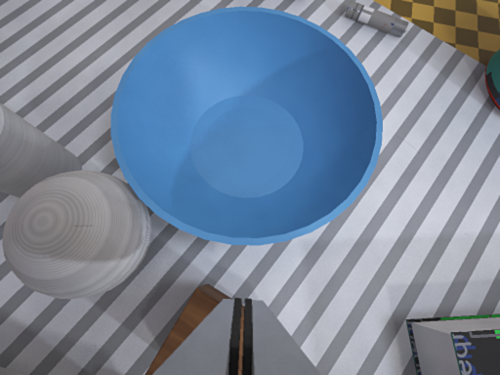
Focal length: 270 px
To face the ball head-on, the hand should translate 6.1 centimetres to the left and 2.4 centimetres up.
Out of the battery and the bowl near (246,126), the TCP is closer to the bowl.
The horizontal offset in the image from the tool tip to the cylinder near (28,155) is 9.7 centimetres to the left.
